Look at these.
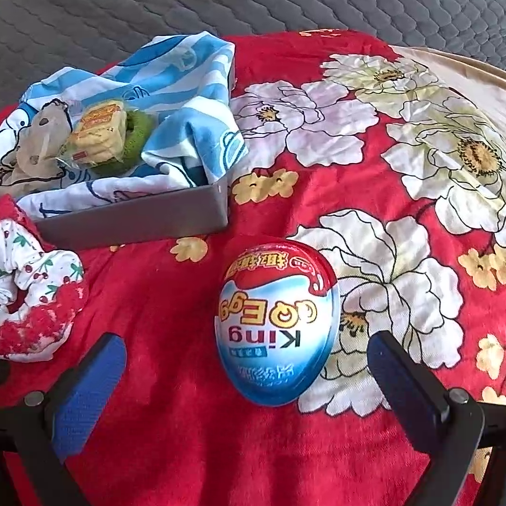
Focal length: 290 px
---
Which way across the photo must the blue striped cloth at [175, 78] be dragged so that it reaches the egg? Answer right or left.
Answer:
right
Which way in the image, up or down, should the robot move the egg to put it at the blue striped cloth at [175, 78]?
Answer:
up
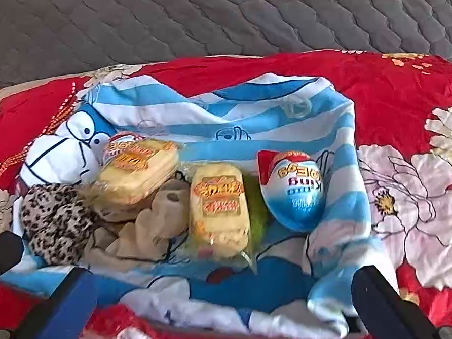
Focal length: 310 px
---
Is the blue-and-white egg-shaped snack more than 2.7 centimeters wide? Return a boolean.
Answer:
true
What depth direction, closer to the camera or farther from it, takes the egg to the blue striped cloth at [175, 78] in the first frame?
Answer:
farther
